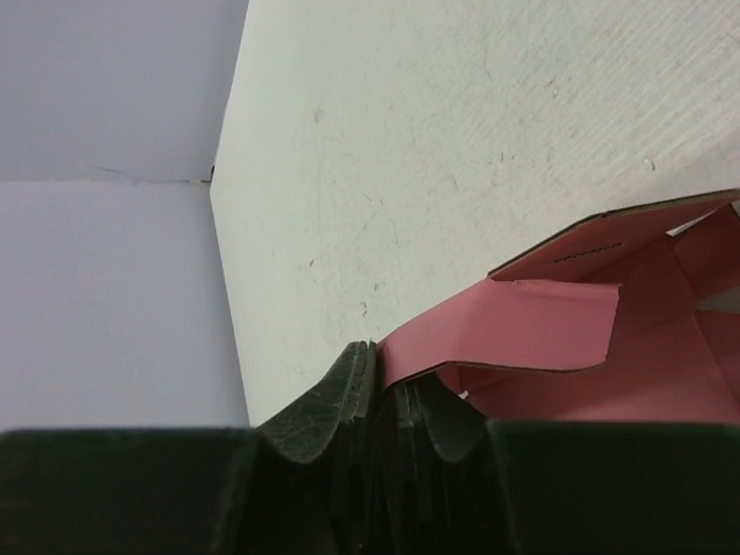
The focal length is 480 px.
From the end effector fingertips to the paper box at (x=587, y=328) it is 6.8 centimetres.
